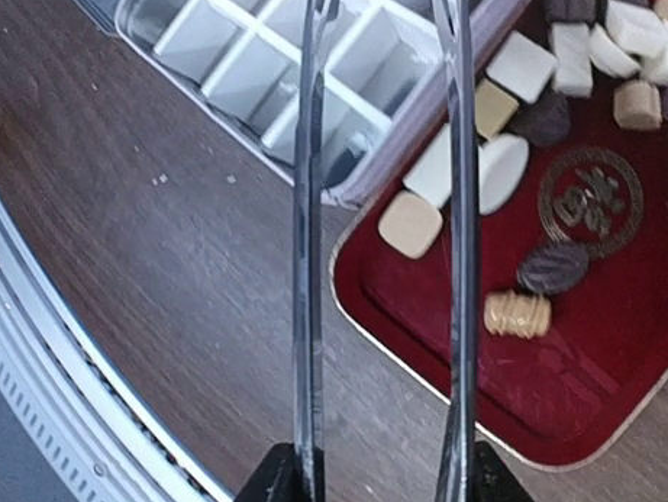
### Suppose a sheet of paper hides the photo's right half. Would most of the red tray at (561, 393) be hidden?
yes

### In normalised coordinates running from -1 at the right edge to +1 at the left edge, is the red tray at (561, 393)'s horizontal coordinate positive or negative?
negative

